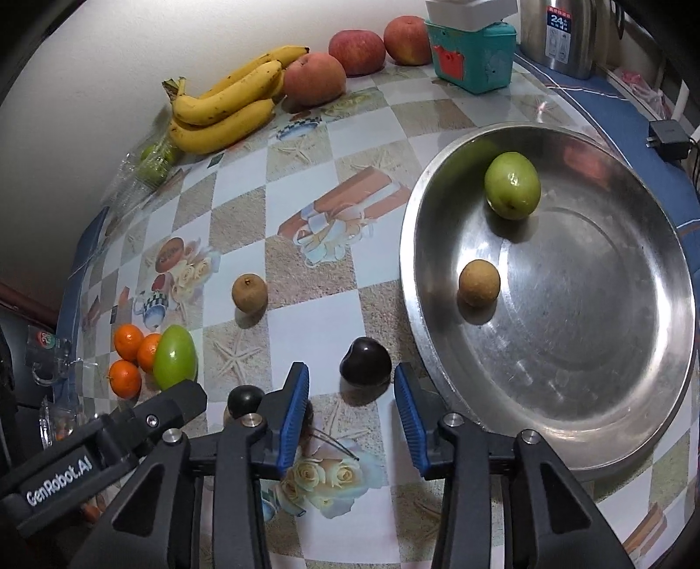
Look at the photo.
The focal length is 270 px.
Which one is deeper in the image, the table at (315, 333) or the heart-shaped plum at (365, 361)?
Answer:
The table
Which one is deeper in the image, the point at (372, 437) or the lone longan at (250, 293)?
Answer:
The lone longan at (250, 293)
Which one is deeper in the image, the point at (482, 94) or the point at (361, 420)?
Answer:
The point at (482, 94)
Which one is deeper in the image, the small green fruit at (512, 184) or the point at (150, 303)?
Answer:
The point at (150, 303)
Which one is deeper in the image, the point at (294, 125) or the point at (396, 360)?
Answer:
The point at (294, 125)
What is the depth value of the point at (388, 287)?
Answer:
162 mm
how far away is the heart-shaped plum at (365, 361) from the table at (315, 333)
Answer:
46 mm
